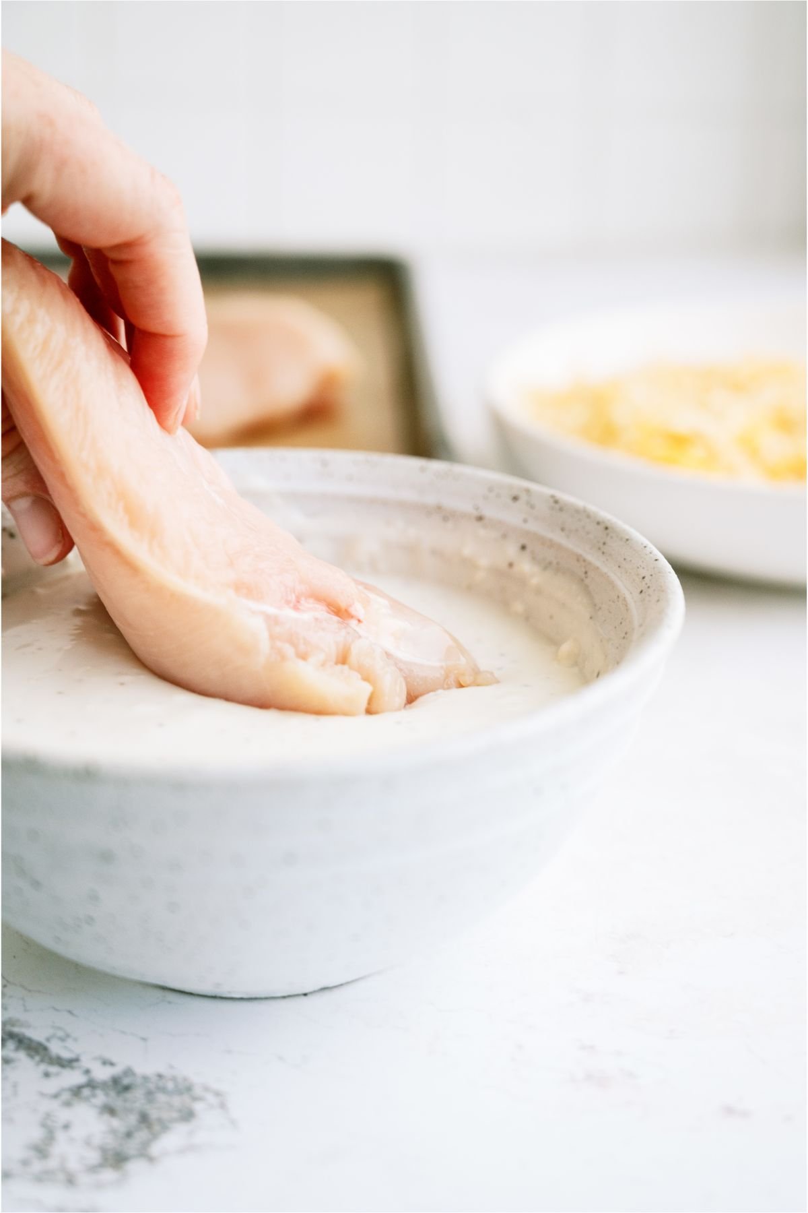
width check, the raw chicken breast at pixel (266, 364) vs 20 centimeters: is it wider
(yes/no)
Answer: no
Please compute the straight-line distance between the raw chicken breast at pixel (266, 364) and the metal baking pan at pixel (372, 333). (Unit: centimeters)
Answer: That's roughly 15.1 centimeters.
